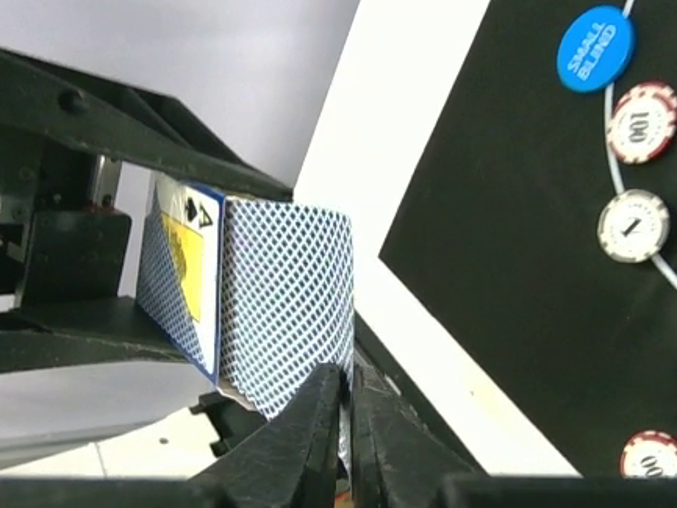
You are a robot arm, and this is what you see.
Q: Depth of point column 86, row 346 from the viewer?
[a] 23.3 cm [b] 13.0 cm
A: a
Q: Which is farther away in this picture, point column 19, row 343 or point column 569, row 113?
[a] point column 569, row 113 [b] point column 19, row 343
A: a
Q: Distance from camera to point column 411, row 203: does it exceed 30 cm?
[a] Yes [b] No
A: a
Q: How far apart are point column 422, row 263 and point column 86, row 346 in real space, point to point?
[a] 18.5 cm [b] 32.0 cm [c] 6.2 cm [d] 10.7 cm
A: b
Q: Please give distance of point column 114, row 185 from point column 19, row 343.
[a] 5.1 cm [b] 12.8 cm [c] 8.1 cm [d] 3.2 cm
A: c
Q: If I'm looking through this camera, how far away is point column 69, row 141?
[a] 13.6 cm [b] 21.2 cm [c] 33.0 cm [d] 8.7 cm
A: b
